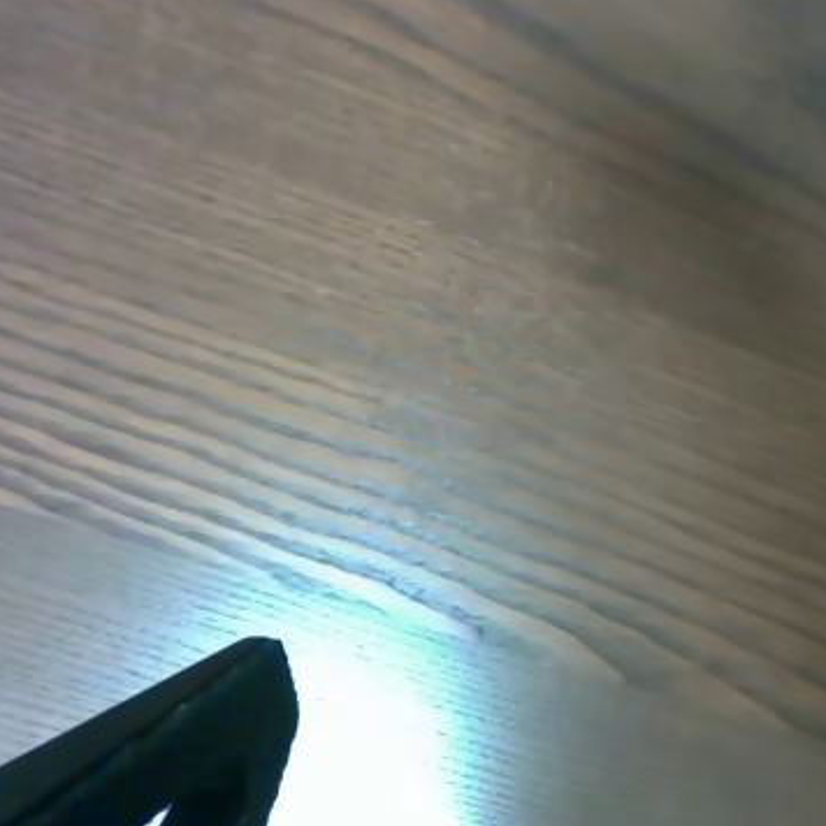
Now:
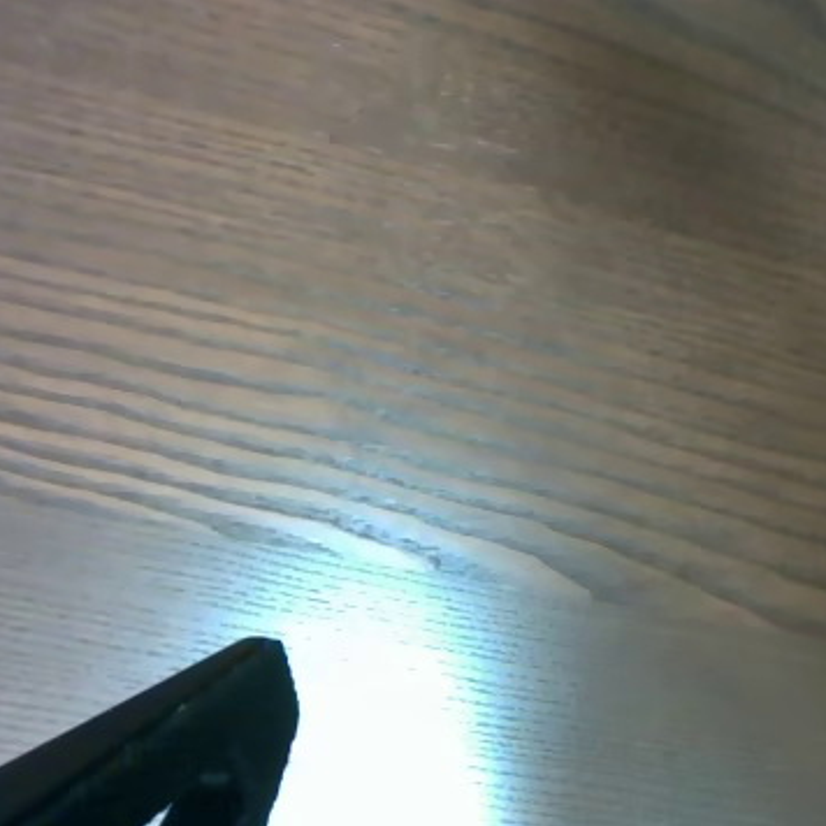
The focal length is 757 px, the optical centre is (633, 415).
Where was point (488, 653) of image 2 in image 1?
[517, 725]
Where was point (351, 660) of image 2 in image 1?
[385, 719]
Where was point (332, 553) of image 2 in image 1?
[382, 612]
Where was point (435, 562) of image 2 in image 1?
[478, 631]
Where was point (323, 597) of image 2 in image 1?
[366, 654]
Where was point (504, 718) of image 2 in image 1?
[524, 791]
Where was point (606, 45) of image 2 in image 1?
[693, 173]
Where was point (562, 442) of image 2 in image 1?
[612, 529]
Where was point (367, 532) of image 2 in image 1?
[419, 596]
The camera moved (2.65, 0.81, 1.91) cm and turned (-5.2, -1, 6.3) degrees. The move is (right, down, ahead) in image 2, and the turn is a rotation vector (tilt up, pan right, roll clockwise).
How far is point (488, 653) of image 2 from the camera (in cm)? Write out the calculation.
Same point in image 1: (517, 725)
Lens distortion: small
Without the rotation = (517, 725) rotated by (5.2, 1, -6.3) degrees = (564, 657)
Disparity in x = 564 - 488 = 76 px
Pixels from centre = 564 - 633 = -69 px
Depth = (focal length * move right - pixels from centre * move ahead) / disparity = (757 * 2.65 - (-69) * 1.91) / 76 = (2006.05 - (-131.79)) / 76 = 2137.84 / 76 = 28.1 cm
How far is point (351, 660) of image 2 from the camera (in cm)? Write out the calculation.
Same point in image 1: (385, 719)
Lens distortion: small
Without the rotation = (385, 719) rotated by (5.2, 1, -6.3) degrees = (437, 664)
Disparity in x = 437 - 351 = 86 px
Pixels from centre = 437 - 633 = -196 px
Depth = (focal length * move right - pixels from centre * move ahead) / disparity = (757 * 2.65 - (-196) * 1.91) / 86 = (2006.05 - (-374.36)) / 86 = 2380.41 / 86 = 27.7 cm
